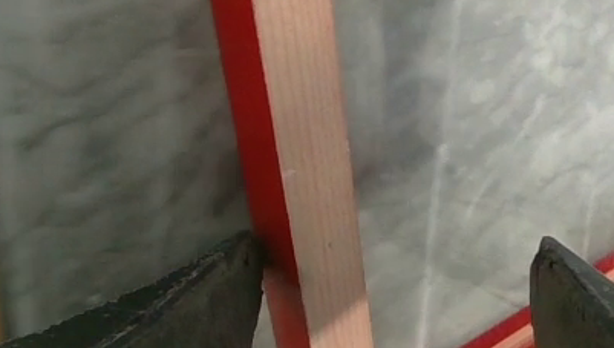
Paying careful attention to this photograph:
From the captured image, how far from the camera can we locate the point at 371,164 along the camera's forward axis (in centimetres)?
16.7

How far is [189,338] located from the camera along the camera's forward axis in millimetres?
109

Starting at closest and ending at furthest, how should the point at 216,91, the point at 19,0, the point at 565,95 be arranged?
the point at 19,0
the point at 216,91
the point at 565,95

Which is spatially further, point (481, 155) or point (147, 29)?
point (481, 155)

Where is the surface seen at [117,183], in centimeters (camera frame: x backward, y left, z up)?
(-13.7, 3.6, -0.2)

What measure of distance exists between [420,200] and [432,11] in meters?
0.051

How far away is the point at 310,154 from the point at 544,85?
0.297 ft

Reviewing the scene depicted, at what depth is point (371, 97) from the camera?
161 mm

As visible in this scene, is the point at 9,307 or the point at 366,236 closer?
the point at 9,307

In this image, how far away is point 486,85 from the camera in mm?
180

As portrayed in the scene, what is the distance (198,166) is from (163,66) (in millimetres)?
22

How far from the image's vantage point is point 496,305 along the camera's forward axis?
21.1 centimetres

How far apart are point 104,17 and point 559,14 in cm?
12.7

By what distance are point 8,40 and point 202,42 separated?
0.111 ft

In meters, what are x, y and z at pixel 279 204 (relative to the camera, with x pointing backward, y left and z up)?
(-0.144, 0.005, -0.006)

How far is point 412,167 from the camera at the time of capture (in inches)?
6.87

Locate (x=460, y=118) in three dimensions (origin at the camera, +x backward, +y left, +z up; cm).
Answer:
(-17.8, -4.2, 1.5)

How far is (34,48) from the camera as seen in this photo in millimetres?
122

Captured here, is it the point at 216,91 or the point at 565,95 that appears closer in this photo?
the point at 216,91

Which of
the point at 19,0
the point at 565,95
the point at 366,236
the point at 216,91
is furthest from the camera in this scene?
the point at 565,95

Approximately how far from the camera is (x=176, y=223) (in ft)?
0.478

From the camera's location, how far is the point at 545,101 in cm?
19.4

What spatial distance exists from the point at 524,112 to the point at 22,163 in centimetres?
13.3
